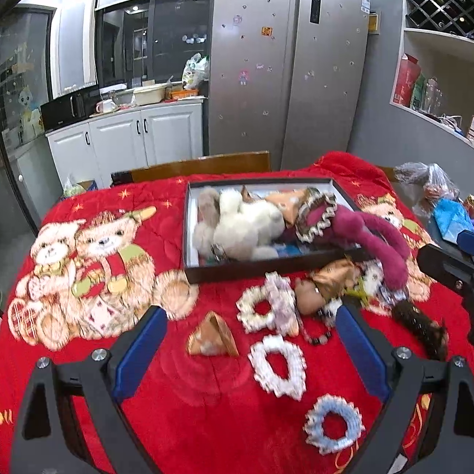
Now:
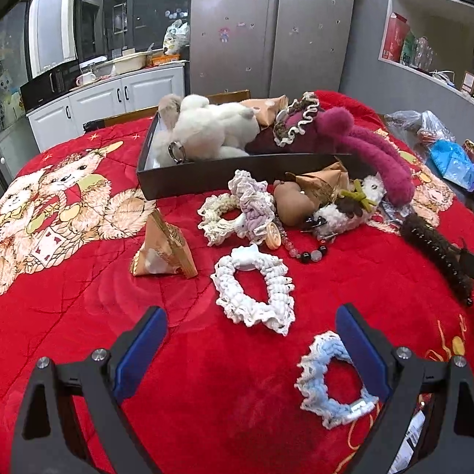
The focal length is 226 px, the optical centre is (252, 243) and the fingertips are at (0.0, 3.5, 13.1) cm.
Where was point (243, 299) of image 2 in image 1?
[272, 376]
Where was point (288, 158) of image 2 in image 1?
[308, 256]
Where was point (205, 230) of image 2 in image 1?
[243, 321]
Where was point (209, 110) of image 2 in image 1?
[245, 216]
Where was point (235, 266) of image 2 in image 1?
[266, 351]
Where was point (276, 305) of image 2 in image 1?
[294, 379]
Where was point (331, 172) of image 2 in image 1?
[341, 270]
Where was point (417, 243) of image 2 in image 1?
[404, 322]
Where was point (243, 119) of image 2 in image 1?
[273, 222]
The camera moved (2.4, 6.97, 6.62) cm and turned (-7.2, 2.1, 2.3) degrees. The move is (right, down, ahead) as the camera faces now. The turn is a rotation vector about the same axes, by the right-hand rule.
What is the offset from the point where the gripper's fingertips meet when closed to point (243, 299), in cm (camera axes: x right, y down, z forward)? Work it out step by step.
In image 1: (272, 376)
Lens distortion: too large to triangulate
Depth ~ 14.0 cm
Right of the camera = (x - centre x) * depth / focal length = (243 - 252) * 14.0 / 226 = -0.6 cm
Down from the camera = (y - centre y) * depth / focal length = (299 - 243) * 14.0 / 226 = 3.5 cm
Offset = (right, down, depth) - fingertips = (-0.6, 3.5, 14.0) - (0.0, 3.5, 13.1) = (-0.6, 0.0, 0.9) cm
Between the fingers? maybe
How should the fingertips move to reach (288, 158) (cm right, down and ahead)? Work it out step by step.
In image 1: (308, 256)
Lens distortion: too large to triangulate
Depth ~ 22.8 cm
Right of the camera ~ 4.0 cm
Down from the camera ~ -9.1 cm
Offset = (right, down, depth) - fingertips = (4.0, -9.1, 22.8) - (0.0, 3.5, 13.1) = (4.0, -12.6, 9.7) cm
Between the fingers? no
